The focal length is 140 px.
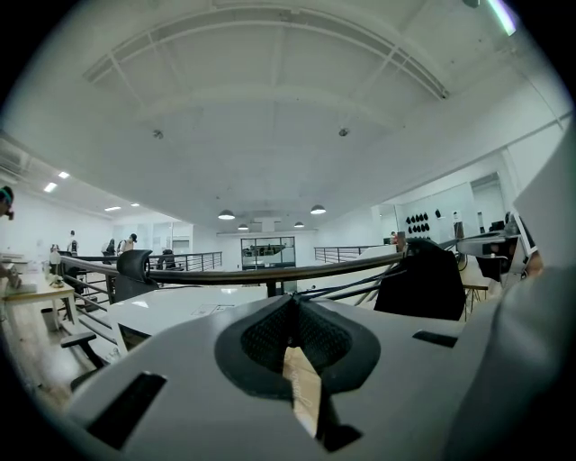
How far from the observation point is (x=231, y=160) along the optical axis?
118.09 inches

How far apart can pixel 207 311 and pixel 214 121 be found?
9.791 feet

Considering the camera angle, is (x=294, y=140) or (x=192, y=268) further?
(x=192, y=268)

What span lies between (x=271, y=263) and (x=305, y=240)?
2.30 meters

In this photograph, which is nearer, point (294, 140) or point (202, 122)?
point (202, 122)

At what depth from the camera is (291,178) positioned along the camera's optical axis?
13.164 ft

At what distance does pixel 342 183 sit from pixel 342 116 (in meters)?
2.49

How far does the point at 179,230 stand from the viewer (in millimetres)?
4379

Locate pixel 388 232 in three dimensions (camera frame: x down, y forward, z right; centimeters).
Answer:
(13.4, 444.4, 376.7)

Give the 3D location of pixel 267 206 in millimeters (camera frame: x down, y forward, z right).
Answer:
(-985, 5796, -908)

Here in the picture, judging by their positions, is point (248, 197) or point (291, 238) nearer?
point (248, 197)

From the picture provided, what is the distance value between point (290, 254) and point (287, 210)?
2573 millimetres

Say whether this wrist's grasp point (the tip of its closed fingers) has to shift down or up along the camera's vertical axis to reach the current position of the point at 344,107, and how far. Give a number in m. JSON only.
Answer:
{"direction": "up", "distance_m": 2.235}

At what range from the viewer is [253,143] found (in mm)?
2640

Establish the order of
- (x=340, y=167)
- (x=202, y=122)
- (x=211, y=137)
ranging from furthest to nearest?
(x=340, y=167), (x=211, y=137), (x=202, y=122)

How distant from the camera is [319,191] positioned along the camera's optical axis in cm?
478.2

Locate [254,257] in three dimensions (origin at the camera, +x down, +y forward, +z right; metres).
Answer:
(1.572, 7.167, -1.874)

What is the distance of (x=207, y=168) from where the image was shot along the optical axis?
3.06 m

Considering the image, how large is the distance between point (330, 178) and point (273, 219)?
3324 millimetres

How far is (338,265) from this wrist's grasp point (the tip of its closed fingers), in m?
0.84

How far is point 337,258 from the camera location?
217.86 inches

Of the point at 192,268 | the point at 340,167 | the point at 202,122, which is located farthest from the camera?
the point at 192,268

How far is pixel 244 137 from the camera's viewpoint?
7.982 ft

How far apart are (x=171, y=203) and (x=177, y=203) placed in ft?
0.83

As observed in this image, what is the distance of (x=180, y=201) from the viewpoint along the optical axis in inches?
129.22

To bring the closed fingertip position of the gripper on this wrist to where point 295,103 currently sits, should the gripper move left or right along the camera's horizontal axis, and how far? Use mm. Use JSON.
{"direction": "right", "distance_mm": 112}

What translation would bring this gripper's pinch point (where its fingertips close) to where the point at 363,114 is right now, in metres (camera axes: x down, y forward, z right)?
(-2.221, 1.799, 1.400)
